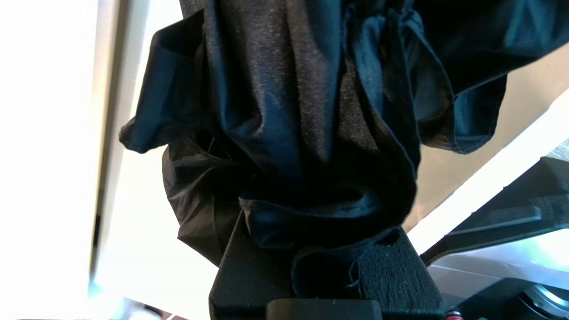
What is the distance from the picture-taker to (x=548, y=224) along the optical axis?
407 millimetres

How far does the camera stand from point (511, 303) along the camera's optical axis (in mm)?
493

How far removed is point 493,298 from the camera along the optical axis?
19.26 inches

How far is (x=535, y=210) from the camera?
42.3 centimetres

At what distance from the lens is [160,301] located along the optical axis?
1.345ft

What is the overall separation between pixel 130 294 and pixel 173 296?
0.055 m

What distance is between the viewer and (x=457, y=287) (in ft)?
1.564

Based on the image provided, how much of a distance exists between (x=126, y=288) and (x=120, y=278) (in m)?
0.016

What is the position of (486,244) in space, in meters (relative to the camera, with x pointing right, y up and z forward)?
(0.260, -0.109, 0.420)

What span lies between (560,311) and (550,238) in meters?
0.160

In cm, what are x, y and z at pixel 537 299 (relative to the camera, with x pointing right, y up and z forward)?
(37.0, -20.4, 48.0)

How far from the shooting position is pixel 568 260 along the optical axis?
0.420 meters

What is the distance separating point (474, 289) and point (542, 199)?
0.159 meters

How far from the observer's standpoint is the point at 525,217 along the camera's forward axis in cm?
42.1

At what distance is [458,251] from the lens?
1.414ft

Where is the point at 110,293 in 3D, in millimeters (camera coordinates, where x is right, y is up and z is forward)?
(-223, -172, 411)
